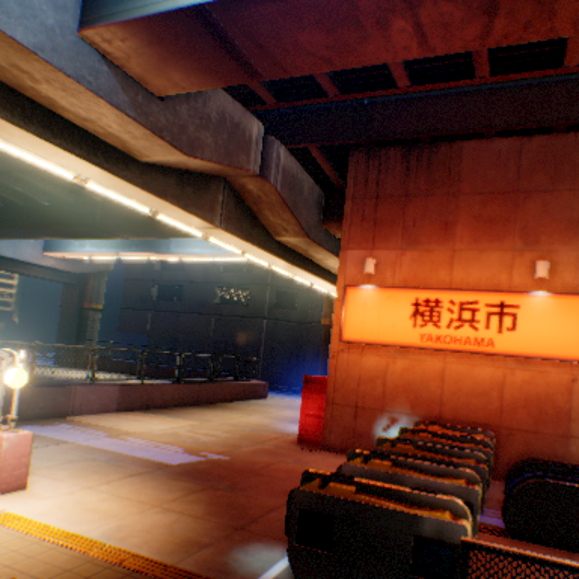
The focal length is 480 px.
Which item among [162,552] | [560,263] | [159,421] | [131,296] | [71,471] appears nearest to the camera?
[162,552]

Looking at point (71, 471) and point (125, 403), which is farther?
point (125, 403)

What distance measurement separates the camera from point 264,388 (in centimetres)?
2626

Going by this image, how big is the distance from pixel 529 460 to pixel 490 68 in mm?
8506

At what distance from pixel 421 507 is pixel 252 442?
903 centimetres

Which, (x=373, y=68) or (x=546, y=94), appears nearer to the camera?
(x=373, y=68)

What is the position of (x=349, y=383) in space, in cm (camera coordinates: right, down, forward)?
(172, 272, 1348)

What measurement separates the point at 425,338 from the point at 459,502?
7.96 m

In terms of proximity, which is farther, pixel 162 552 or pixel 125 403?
pixel 125 403

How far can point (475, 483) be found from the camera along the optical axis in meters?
6.41

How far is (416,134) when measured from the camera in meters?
14.0

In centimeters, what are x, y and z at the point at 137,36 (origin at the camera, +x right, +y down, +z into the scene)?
(-252, -421, 862)

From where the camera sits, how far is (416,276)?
1317 cm

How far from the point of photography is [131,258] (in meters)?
31.1

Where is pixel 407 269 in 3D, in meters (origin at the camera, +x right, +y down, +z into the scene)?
(3.31, -0.52, 13.32)

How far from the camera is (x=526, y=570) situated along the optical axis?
612 centimetres

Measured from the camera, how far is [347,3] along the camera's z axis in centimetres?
720

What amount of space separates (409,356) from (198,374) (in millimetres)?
21955

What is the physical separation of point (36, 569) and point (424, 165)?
1251cm

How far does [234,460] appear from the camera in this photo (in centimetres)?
1107

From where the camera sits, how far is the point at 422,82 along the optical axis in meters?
11.6

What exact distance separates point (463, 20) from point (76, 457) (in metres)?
10.6

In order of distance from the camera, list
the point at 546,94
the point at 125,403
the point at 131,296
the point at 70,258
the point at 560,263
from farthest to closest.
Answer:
the point at 131,296 → the point at 70,258 → the point at 125,403 → the point at 546,94 → the point at 560,263
